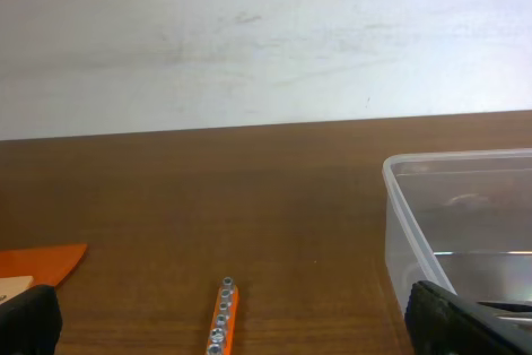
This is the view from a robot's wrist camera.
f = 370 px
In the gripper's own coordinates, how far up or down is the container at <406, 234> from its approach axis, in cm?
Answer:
Go 5.7 cm down.
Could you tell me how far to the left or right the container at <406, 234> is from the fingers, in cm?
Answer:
I'd say 10.2 cm to the right.
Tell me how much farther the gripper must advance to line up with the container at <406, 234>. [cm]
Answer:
The container at <406, 234> is 11.0 cm ahead.
